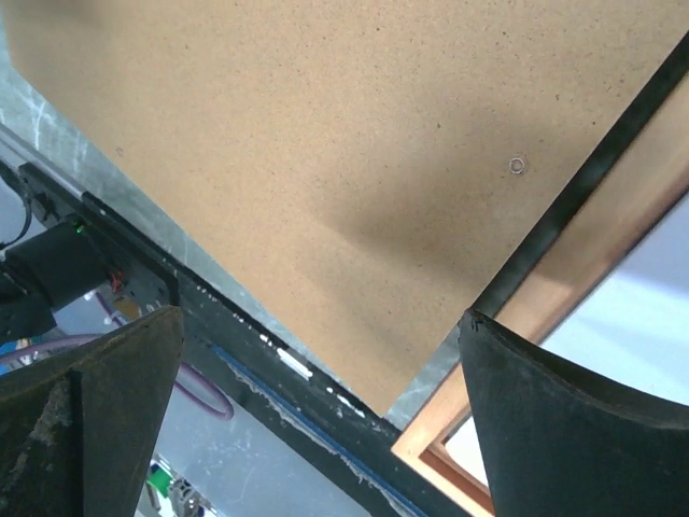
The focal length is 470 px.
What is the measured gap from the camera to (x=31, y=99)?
1.173 ft

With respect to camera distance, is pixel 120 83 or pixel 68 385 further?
pixel 120 83

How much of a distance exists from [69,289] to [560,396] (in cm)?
39.4

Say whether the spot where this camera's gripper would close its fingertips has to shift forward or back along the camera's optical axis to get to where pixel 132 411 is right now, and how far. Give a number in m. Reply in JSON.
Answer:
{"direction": "back", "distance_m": 0.038}

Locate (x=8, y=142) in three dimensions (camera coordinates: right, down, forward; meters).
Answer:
(-0.315, -0.108, 0.427)

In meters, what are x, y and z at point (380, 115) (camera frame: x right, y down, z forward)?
(0.014, -0.057, 0.188)

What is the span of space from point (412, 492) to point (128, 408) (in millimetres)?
276

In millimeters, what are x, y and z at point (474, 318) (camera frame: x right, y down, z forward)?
(36, 17, 132)

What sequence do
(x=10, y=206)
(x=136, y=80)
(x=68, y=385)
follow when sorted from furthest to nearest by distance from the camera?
(x=10, y=206) → (x=136, y=80) → (x=68, y=385)

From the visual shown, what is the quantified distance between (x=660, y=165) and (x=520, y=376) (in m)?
0.091

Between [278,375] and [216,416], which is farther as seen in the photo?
[216,416]

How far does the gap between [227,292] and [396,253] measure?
0.162 metres

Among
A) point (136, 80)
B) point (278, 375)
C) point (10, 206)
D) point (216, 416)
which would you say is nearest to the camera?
point (136, 80)

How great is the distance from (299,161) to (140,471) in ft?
0.498

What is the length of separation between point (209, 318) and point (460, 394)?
21.7 centimetres

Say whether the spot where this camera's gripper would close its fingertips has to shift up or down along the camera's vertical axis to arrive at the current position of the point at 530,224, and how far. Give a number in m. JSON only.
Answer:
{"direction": "up", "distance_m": 0.031}

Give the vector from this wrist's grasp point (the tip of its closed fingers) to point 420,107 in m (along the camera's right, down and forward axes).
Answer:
(0.037, -0.075, 0.027)

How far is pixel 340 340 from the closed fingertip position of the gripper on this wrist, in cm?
14.0

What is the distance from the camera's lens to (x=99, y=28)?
260 mm

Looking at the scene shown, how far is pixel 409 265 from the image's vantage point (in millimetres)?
221

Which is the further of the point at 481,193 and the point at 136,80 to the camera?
the point at 136,80

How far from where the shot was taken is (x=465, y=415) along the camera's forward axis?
24.9cm

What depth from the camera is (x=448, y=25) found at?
0.155 m

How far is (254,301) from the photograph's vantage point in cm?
32.1

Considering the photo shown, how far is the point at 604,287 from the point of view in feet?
0.565

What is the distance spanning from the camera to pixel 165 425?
62.2 cm

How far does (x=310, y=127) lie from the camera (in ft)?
0.693
